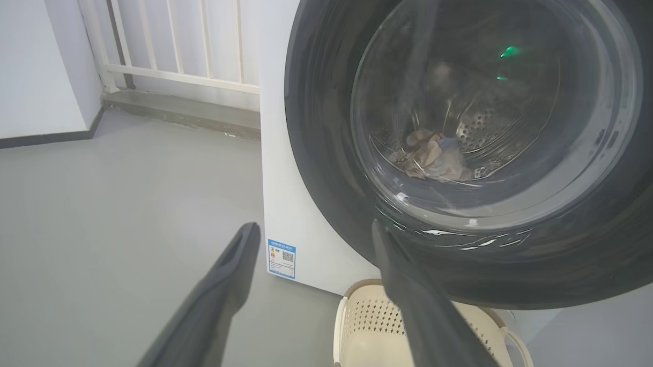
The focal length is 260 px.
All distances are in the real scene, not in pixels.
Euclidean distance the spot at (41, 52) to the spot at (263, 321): 147.0 cm
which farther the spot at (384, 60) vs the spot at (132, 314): the spot at (132, 314)
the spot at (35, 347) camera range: 44.8 cm
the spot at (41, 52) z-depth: 106.0 cm
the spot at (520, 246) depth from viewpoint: 38.9 cm
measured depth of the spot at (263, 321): 56.1 cm
